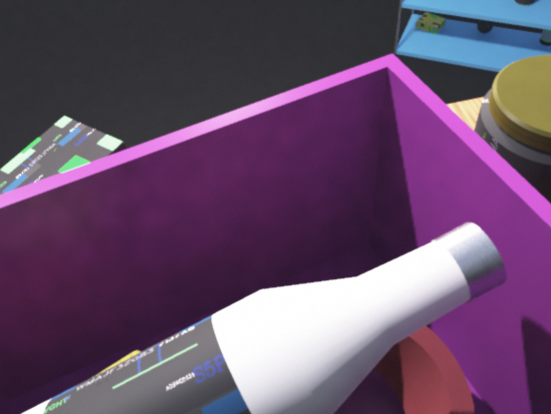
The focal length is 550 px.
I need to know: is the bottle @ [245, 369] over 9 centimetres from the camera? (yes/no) yes
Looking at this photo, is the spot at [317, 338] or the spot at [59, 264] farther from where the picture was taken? The spot at [59, 264] sits farther back.
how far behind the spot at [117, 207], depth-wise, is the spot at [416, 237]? About 6.0 centimetres further away.
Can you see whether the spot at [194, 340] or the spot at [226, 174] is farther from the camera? The spot at [226, 174], by depth.
